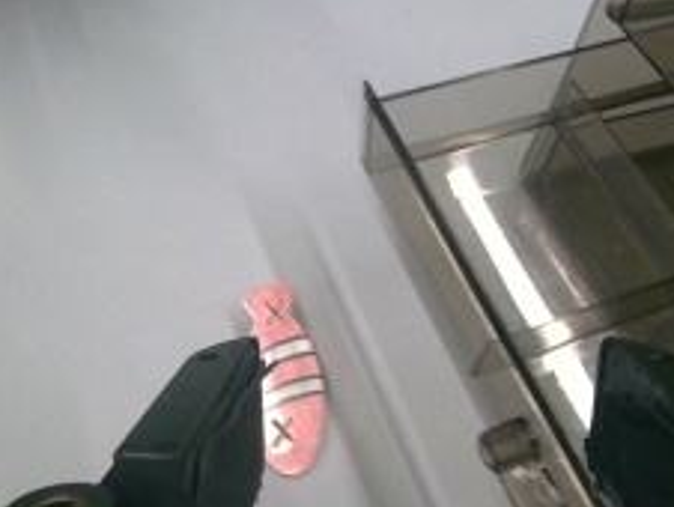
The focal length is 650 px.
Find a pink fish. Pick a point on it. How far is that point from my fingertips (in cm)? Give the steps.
Where the fingertips would meet: at (426, 380), depth ≈ 11.2 cm
Pink fish: at (293, 410), depth ≈ 18.5 cm
Forward = object depth - fingertip depth = 18.5 - 11.2 = 7.3 cm
Right of the fingertips ≈ -3.2 cm
Down from the fingertips ≈ 1.3 cm
Straight-line distance = √(forward² + right² + down²) = √(7.3² + (-3.2)² + 1.3²) = 8.1 cm
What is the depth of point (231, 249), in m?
0.22
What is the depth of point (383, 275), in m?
0.22
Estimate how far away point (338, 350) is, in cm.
20.2
